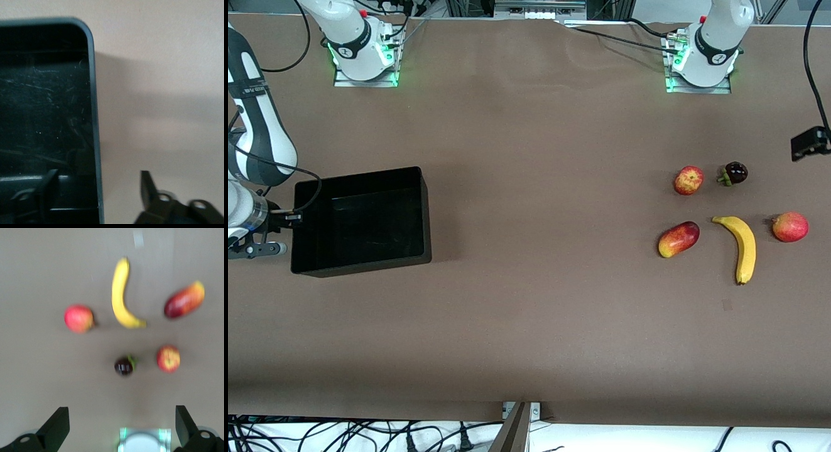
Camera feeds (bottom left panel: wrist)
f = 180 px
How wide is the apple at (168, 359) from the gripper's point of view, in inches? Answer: 2.6 inches
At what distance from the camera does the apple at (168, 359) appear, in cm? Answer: 50.9 centimetres
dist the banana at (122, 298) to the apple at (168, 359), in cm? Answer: 21.3 centimetres
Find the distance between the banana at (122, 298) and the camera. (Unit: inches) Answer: 19.6 inches
